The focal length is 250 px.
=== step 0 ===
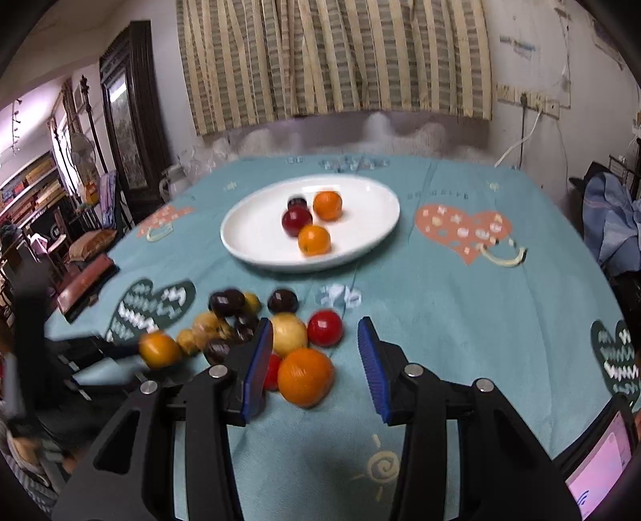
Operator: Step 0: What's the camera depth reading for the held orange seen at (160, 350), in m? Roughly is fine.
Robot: 0.17
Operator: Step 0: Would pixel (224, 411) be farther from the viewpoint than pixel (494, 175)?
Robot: No
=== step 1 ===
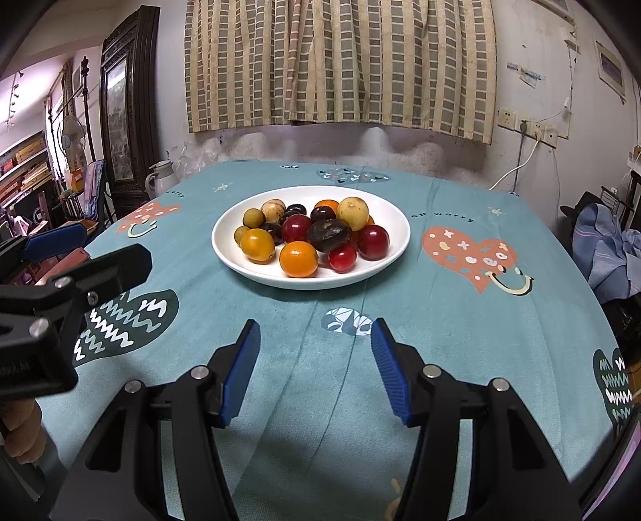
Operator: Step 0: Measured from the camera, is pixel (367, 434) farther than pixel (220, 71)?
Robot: No
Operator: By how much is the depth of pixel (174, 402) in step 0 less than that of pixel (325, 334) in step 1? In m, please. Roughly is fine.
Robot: 0.15
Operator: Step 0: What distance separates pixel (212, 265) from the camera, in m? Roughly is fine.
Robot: 0.32
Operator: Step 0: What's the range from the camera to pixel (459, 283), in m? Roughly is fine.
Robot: 0.23
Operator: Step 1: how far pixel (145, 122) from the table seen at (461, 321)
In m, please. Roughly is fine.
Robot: 1.71
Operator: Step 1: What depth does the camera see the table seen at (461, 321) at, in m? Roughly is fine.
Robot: 0.20
